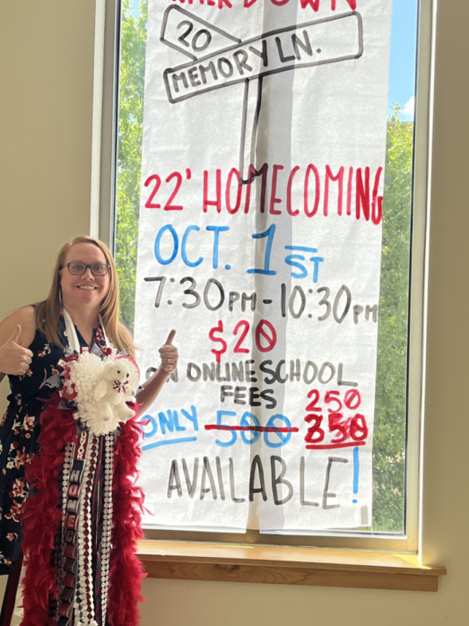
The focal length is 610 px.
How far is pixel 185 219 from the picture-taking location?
211 cm

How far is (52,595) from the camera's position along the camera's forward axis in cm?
158

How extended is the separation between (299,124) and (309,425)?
1.03 m

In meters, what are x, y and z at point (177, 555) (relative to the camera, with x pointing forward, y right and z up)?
(1.97, -0.18, -0.77)

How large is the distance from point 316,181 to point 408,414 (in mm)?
851

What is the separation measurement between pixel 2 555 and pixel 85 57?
154cm

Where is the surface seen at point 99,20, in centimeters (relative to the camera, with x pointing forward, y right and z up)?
(205, -45, 98)

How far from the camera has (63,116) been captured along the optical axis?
6.61 ft

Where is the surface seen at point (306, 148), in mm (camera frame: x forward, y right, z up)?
(2078, 245, 562)

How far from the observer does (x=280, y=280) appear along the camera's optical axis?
2.09 meters

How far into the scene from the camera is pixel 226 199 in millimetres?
2103

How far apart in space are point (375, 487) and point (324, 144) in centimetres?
118

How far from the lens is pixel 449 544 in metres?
1.93

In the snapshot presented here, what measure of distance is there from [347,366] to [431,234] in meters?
0.52

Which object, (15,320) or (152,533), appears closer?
(15,320)

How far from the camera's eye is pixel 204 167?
211cm

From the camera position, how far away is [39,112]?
79.2 inches

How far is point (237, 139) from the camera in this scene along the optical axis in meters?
2.10

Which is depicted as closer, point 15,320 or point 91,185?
point 15,320

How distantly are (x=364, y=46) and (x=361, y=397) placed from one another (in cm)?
120

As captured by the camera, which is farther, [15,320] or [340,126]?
[340,126]
